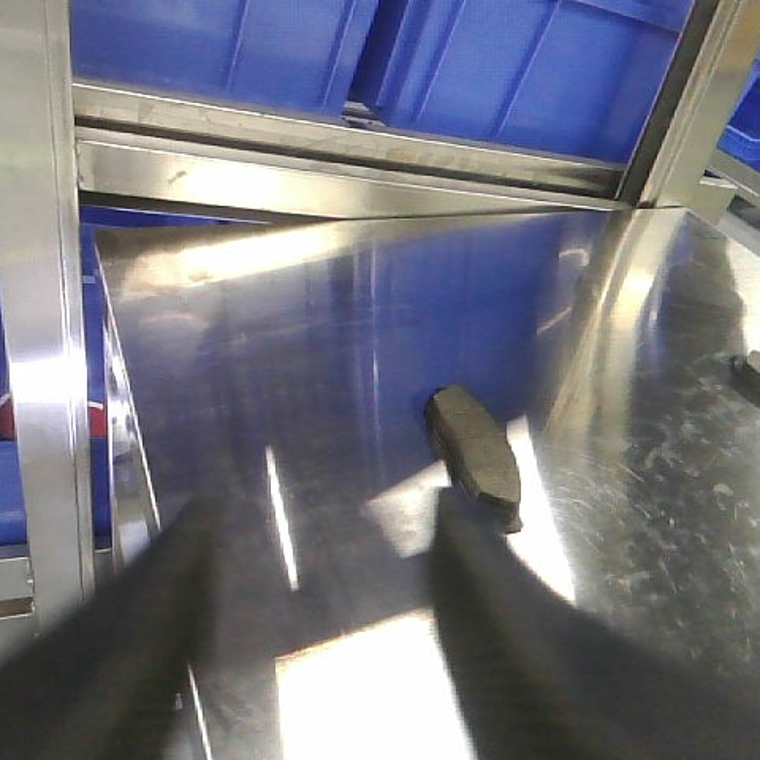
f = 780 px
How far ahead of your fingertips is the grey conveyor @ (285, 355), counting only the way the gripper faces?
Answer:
approx. 38.3 cm
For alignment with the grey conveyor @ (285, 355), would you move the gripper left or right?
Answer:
left
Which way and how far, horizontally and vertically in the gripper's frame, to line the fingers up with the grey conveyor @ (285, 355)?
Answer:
left by 1.7 cm and down by 12.9 cm
